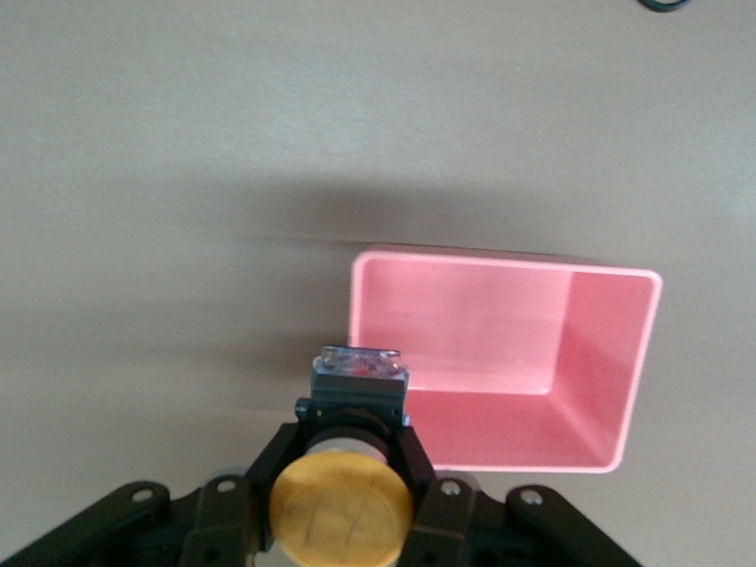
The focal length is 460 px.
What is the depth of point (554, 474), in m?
0.32
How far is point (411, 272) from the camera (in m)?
0.28
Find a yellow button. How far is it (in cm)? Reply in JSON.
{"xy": [339, 510], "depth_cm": 11.9}
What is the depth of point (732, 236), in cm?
29.0
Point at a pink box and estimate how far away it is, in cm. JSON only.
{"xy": [521, 345], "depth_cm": 29.4}
